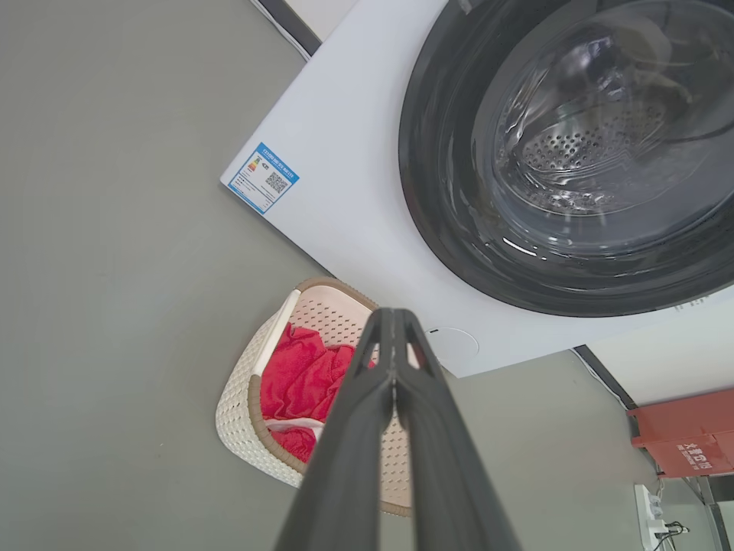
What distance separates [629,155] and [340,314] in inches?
17.29

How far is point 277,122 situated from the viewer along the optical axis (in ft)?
1.582

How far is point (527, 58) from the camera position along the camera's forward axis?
0.363 m

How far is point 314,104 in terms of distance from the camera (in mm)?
451

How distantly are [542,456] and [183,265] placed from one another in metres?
0.940

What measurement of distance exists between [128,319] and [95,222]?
13.1cm

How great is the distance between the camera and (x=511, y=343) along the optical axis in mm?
666

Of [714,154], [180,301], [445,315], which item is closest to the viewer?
[714,154]

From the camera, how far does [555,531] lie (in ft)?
2.785

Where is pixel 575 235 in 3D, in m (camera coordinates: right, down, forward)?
(0.298, -0.057, 0.508)

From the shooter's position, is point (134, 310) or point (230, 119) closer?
point (134, 310)

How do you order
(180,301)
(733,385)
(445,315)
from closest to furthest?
(180,301) → (445,315) → (733,385)

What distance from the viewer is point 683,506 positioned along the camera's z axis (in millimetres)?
1455

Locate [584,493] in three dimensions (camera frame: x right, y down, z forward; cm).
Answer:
(61.1, 61.6, 99.9)

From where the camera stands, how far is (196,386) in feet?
1.600

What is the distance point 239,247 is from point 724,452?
1.798 metres

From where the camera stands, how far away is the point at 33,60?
50.2 centimetres

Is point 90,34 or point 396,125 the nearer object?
point 396,125

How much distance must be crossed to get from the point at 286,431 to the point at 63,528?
0.220 metres

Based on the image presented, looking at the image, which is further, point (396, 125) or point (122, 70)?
point (122, 70)

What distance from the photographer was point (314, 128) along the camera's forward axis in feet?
1.551

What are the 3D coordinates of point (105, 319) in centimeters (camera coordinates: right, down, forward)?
(-30.3, 5.1, 45.2)

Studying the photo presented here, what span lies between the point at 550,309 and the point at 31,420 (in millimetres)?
642
